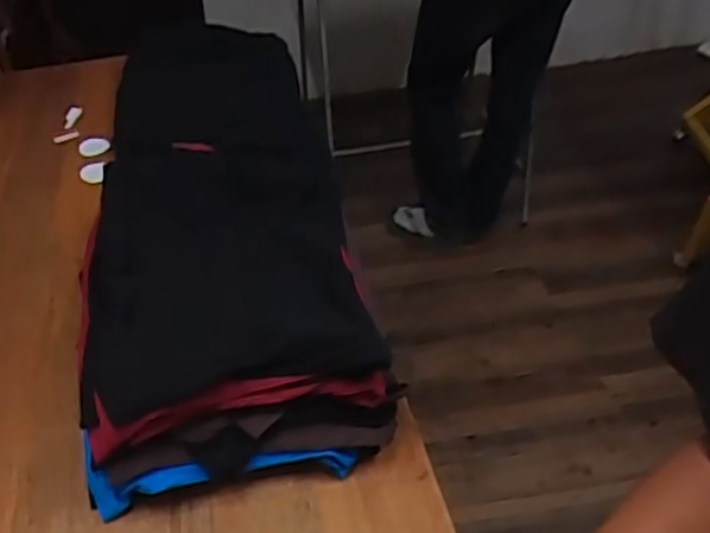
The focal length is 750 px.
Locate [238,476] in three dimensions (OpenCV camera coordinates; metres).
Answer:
(-0.131, 0.235, 0.814)

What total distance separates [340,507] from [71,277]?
56.1 centimetres

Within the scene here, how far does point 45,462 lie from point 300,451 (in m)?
0.304

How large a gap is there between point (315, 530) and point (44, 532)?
0.296 m

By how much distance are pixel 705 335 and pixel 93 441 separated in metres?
0.587

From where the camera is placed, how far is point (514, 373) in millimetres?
2008

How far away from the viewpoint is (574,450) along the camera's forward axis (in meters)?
1.843

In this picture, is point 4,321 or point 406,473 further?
point 4,321

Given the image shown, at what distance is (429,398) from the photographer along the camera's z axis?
190.9cm

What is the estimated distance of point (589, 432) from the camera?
189.1 cm

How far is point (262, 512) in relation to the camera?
2.606 ft

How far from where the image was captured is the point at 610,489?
1.754 metres

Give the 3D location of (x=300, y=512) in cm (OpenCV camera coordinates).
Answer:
(-5.9, 26.8, 79.4)

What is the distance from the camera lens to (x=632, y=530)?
16.84 inches

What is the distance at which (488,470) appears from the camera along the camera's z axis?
1.791 metres

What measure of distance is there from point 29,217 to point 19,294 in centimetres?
14.7

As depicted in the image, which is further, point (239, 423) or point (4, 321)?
point (4, 321)

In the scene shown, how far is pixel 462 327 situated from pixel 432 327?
0.082m

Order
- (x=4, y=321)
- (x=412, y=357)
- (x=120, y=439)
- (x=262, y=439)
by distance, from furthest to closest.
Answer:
(x=412, y=357)
(x=4, y=321)
(x=262, y=439)
(x=120, y=439)

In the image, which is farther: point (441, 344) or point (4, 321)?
point (441, 344)

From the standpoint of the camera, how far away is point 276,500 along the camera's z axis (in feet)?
2.643

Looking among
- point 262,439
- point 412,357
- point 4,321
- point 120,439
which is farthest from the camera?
point 412,357

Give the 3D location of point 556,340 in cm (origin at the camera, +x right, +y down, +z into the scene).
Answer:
(53.9, 20.8, 210.9)
